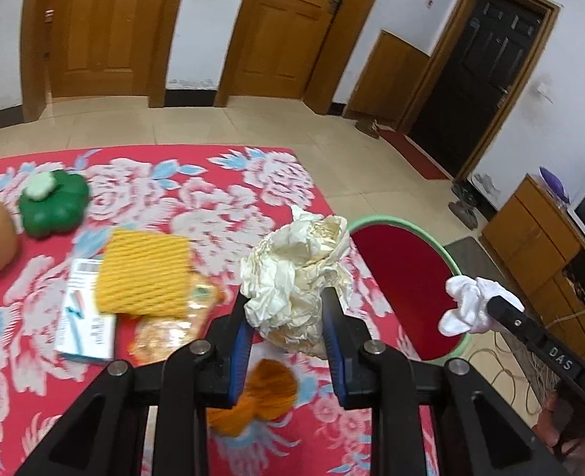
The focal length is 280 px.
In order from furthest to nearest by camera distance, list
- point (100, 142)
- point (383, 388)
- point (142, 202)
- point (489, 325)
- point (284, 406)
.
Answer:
point (100, 142), point (142, 202), point (489, 325), point (284, 406), point (383, 388)

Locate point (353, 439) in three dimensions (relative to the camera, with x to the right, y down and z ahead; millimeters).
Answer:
(50, 169, 186)

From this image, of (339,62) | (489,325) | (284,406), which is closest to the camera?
(284,406)

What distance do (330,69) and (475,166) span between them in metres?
1.490

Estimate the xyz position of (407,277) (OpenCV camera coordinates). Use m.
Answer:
(0.210, 0.075, 0.479)

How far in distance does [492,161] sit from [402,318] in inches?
83.88

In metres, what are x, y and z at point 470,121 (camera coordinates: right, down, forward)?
(1.649, -1.049, 2.031)

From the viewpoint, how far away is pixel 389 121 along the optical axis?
8.393 ft

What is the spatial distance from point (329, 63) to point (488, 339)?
7.239ft

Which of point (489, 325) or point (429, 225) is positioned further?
point (429, 225)

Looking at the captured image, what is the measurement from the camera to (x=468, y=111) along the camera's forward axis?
2027mm

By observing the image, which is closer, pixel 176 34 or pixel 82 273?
pixel 82 273

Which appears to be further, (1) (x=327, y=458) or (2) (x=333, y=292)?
(1) (x=327, y=458)

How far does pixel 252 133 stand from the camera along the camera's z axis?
1.600 m

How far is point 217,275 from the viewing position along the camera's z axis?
10.16 inches

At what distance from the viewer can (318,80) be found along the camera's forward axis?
2078 millimetres

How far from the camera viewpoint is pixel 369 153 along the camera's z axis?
194.9 centimetres

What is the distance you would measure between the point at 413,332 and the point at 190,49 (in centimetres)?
175.4

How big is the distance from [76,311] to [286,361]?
0.572ft

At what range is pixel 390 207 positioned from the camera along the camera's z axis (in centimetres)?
151.8

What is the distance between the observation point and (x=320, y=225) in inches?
4.48

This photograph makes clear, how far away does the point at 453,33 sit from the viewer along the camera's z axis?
5.895ft

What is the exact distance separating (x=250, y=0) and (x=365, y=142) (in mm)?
1365
